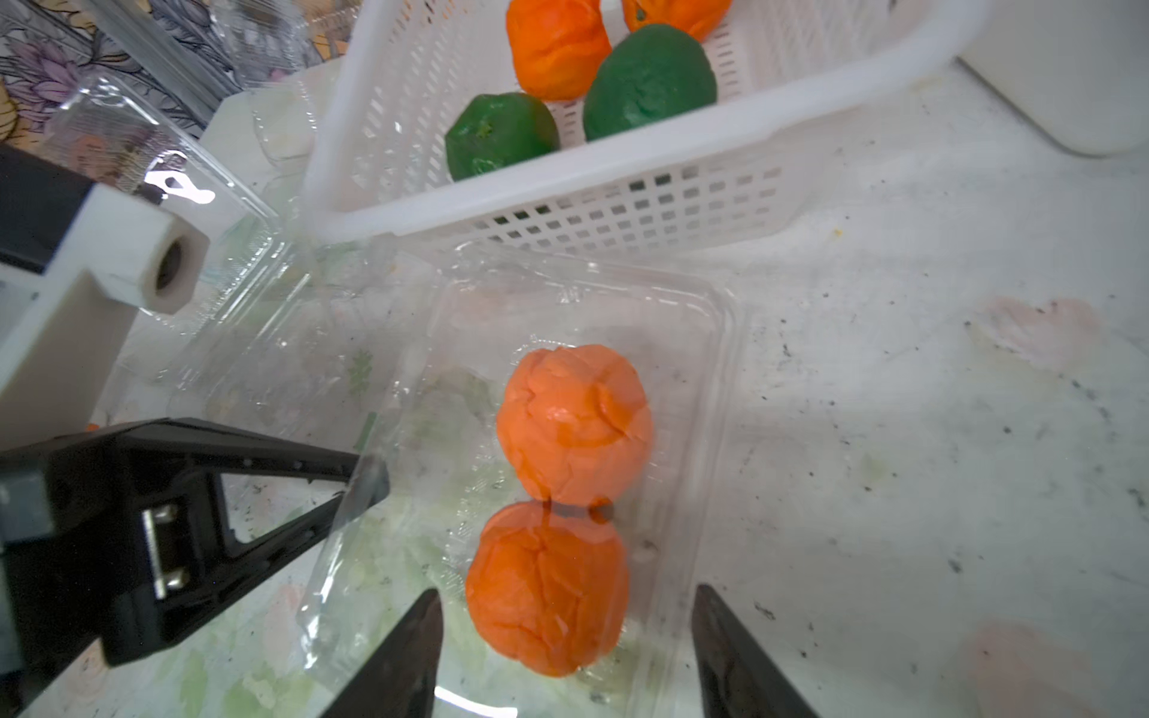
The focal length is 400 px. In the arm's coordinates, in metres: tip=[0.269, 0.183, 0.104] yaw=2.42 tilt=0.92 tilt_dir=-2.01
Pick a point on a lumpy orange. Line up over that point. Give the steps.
Lumpy orange: at (576, 427)
Spot straight below the gripper: (625, 587)
Offset right in the picture ~ -0.010 m
Offset up in the picture ~ 0.052 m
Picture right, in the arm's axes = (cos(yaw), sin(yaw)) = (cos(2.42), sin(2.42)) = (-0.751, 0.661)
Picture up, in the arm's axes = (-sin(yaw), cos(yaw)) = (-0.661, -0.751)
Move = offset right * picture right + offset up * picture up = -0.010 * (-0.751, 0.661) + 0.052 * (-0.661, -0.751) = (-0.027, -0.046) m
Goal = tip + move = (0.269, 0.183) + (-0.027, -0.046) = (0.242, 0.137) m
Length of the move = sqrt((-0.027)**2 + (-0.046)**2) = 0.053 m
Lined up before moving (within 0.02 m)? 0.053 >= 0.02, so no
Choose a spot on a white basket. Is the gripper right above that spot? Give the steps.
White basket: at (696, 180)
Spot straight below the gripper: (625, 587)
Offset right in the picture ~ 0.044 m
Offset up in the picture ~ 0.142 m
Picture right, in the arm's axes = (cos(yaw), sin(yaw)) = (cos(2.42), sin(2.42)) = (-0.751, 0.661)
Picture up, in the arm's axes = (-sin(yaw), cos(yaw)) = (-0.661, -0.751)
Move = offset right * picture right + offset up * picture up = 0.044 * (-0.751, 0.661) + 0.142 * (-0.661, -0.751) = (-0.127, -0.078) m
Goal = tip + move = (0.269, 0.183) + (-0.127, -0.078) = (0.142, 0.105) m
Length of the move = sqrt((-0.127)**2 + (-0.078)**2) = 0.149 m
Lined up (within 0.02 m)? 0.149 >= 0.02, so no
